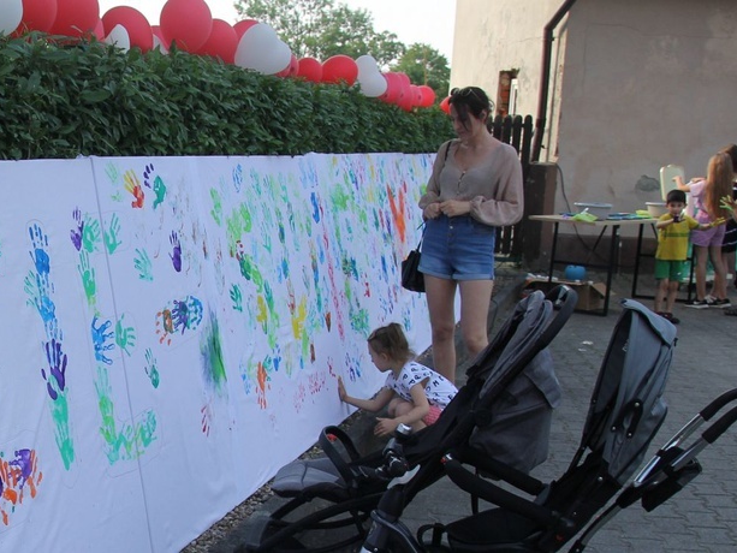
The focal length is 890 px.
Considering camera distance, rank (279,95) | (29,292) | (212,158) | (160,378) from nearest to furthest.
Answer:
(29,292) → (160,378) → (212,158) → (279,95)

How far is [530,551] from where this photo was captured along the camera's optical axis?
10.6 ft

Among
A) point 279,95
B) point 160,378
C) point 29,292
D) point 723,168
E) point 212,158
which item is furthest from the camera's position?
point 723,168

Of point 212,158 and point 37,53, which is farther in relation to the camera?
point 212,158

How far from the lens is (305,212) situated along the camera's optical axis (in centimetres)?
562

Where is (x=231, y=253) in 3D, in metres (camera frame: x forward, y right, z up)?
(4.46, -0.69, 0.12)

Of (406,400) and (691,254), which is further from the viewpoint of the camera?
(691,254)

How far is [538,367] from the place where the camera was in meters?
3.26

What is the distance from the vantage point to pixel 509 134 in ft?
43.0

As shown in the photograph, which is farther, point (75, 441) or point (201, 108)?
point (201, 108)

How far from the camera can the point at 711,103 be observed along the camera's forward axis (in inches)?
497

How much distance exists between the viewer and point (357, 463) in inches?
152

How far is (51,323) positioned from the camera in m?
2.99

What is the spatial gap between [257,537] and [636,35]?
10.8 metres

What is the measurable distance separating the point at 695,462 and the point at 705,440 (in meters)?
0.20

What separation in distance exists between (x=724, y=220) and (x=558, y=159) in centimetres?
285

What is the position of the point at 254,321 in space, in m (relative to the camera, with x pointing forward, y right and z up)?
(4.61, -0.59, -0.23)

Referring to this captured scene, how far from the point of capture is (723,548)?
4347mm

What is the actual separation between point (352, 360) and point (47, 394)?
10.6 feet

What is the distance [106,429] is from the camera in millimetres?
3216

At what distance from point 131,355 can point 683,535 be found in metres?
2.88

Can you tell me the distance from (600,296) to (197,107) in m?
7.11

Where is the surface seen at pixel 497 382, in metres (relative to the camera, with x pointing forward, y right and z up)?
(3.18, 0.46, -0.38)
